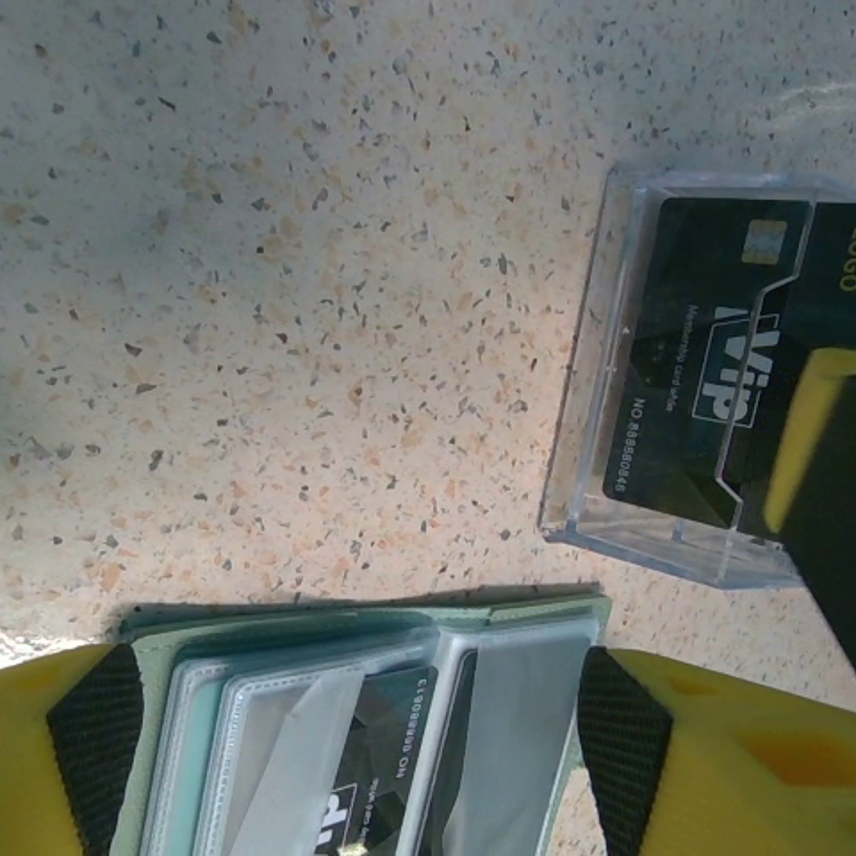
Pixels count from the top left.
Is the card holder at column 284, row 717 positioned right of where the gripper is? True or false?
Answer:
false
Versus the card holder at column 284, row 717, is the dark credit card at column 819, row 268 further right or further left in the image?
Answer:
right
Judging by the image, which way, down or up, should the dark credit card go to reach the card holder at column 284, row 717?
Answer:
down
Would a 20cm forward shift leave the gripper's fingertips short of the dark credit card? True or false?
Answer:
false
